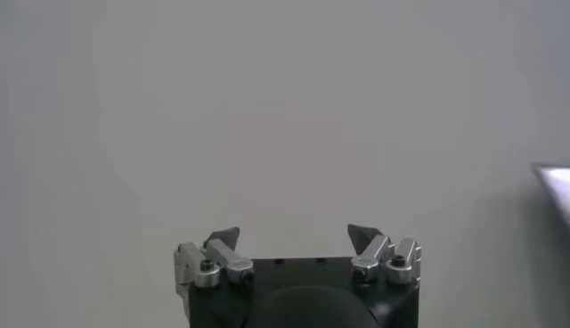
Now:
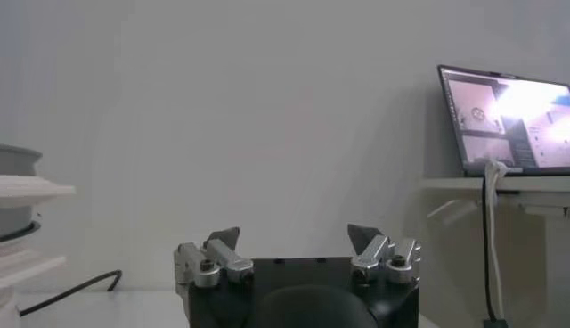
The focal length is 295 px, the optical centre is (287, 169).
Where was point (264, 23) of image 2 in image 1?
[312, 125]
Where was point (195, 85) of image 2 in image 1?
[231, 201]
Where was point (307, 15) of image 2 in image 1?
[362, 113]
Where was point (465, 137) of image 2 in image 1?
out of view
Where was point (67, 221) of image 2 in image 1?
out of view
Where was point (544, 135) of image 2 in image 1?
out of view
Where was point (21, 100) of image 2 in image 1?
[29, 228]
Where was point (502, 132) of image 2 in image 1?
out of view
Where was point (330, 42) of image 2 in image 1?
[392, 142]
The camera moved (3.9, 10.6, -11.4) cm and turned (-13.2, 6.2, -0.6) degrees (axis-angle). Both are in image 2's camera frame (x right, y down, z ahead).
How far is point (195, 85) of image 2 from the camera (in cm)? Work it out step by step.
In image 1: (231, 201)
Lens distortion: small
Corrected for the turn = (231, 201) rotated by (13.2, -6.2, 0.6) degrees = (197, 132)
Parallax in y = 132 - 85 = 47 px
Pixels from centre = 132 - 169 = -37 px
Depth = (focal length * move down - pixels from centre * move ahead) / parallax = (295 * 10.6 - (-37) * (-11.4)) / 47 = (3127 - 421.8) / 47 = 2705.2 / 47 = 57.6 cm
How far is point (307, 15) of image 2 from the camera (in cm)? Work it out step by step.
In image 1: (362, 113)
Lens distortion: small
Corrected for the turn = (362, 113) rotated by (13.2, -6.2, 0.6) degrees = (334, 41)
Parallax in x = 334 - 307 = 27 px
Pixels from centre = 334 - 287 = 47 px
Depth = (focal length * move right - pixels from centre * move ahead) / parallax = (295 * 3.9 - 47 * (-11.4)) / 27 = (1150.5 - (-535.8)) / 27 = 1686.3 / 27 = 62.5 cm
